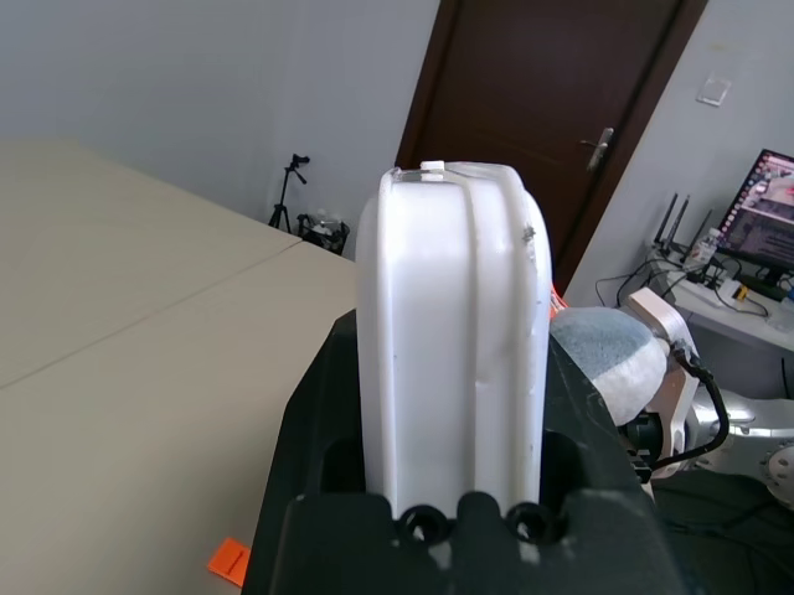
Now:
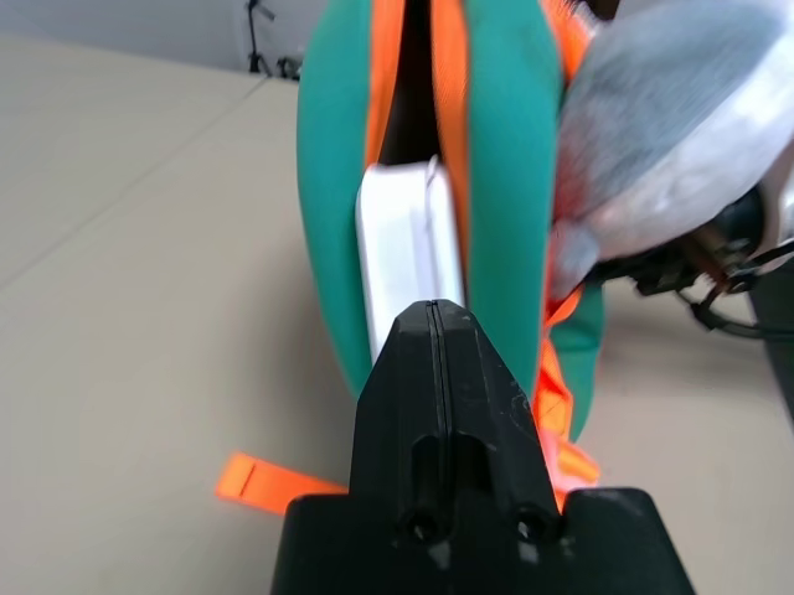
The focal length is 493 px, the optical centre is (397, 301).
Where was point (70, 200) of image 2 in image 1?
[132, 299]
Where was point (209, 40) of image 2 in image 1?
[245, 185]
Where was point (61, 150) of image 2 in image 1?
[132, 258]
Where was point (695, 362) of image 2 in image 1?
hidden
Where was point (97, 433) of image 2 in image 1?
[122, 494]
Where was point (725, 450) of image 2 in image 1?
out of view
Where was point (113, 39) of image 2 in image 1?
[169, 167]
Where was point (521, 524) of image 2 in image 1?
on the gripper
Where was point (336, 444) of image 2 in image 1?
hidden
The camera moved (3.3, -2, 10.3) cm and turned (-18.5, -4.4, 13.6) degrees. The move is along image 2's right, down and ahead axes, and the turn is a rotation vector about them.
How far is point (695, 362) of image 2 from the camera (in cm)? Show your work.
In image 1: hidden, so can't triangulate
Depth by eye ≈ 37.9 cm
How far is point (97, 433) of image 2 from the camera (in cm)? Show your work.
In image 1: (122, 494)
Lens distortion: small
Corrected for the turn = (122, 494) rotated by (18.5, 4.4, -13.6) degrees = (218, 371)
Parallax in x = 218 − 97 = 121 px
Pixels from centre = 218 − 397 = -179 px
Depth = (focal length × move right − pixels from centre × move ahead) / parallax = (493 × 3.3 − (-179) × 10.3) / 121 = (1626.9 − (-1843.7)) / 121 = 3470.6 / 121 = 28.7 cm
